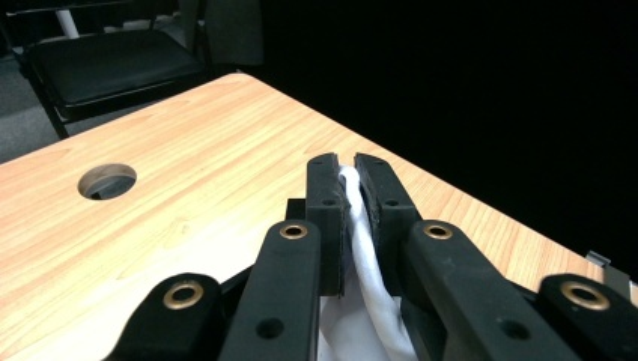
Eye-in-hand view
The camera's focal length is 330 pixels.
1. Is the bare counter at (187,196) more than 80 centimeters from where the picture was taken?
no
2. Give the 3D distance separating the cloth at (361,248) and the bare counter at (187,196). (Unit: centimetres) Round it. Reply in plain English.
About 26 centimeters.
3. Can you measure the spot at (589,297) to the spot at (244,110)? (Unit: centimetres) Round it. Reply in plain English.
It comes to 40 centimeters.
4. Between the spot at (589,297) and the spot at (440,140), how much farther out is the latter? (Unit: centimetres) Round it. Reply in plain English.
Looks like 80 centimeters.
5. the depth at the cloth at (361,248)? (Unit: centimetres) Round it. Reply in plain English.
About 9 centimeters from the camera.
